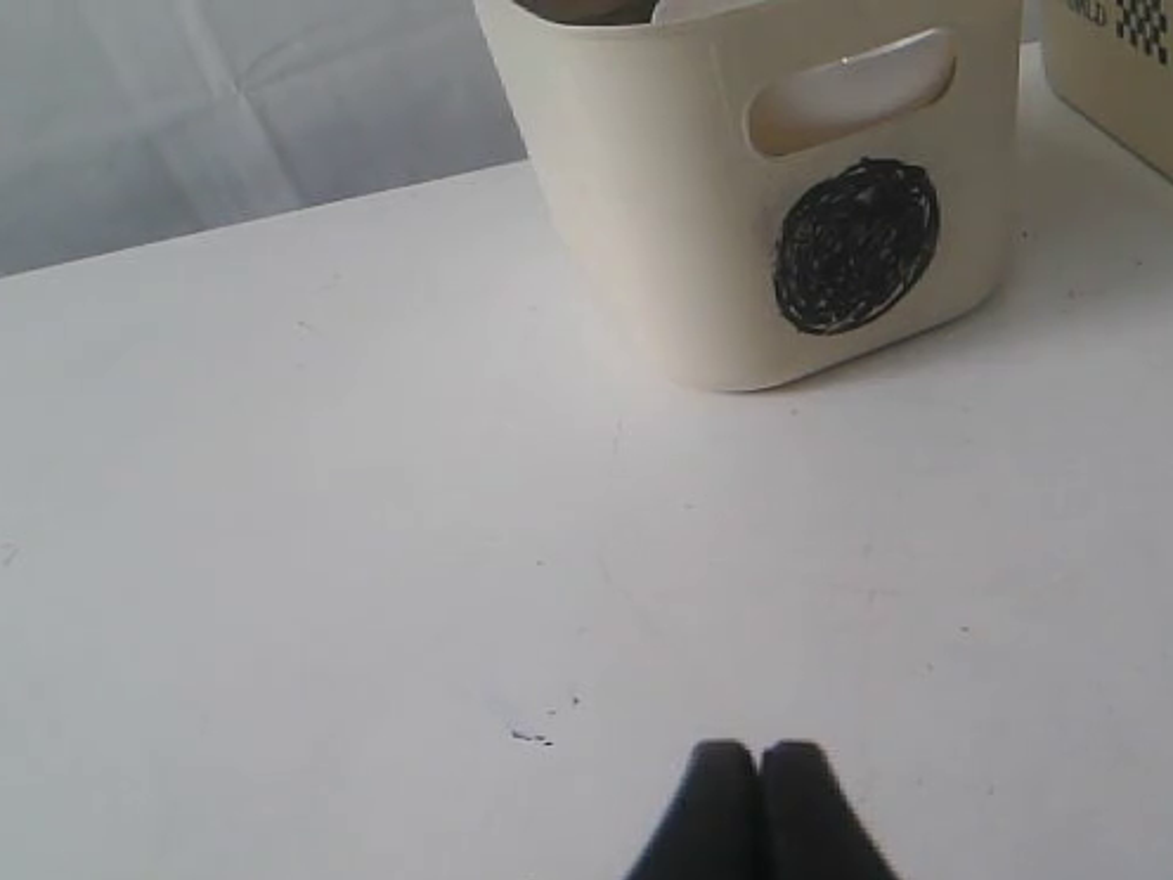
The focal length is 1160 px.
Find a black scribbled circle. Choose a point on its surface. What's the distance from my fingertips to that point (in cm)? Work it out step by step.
Where the fingertips would meet: at (757, 825), depth ≈ 12.0 cm
Black scribbled circle: at (857, 237), depth ≈ 42.9 cm
Ahead = object depth - fingertip depth = 42.9 - 12.0 = 30.9 cm
Right of the fingertips ≈ 4.1 cm
Down from the fingertips ≈ -13.4 cm
Distance = sqrt(ahead^2 + right^2 + down^2) = sqrt(30.9^2 + 4.1^2 + (-13.4)^2) = 33.9 cm
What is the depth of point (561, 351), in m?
0.524
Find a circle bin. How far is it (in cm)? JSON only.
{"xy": [769, 235], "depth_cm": 41.4}
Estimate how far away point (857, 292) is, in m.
0.445
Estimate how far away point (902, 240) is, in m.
0.439
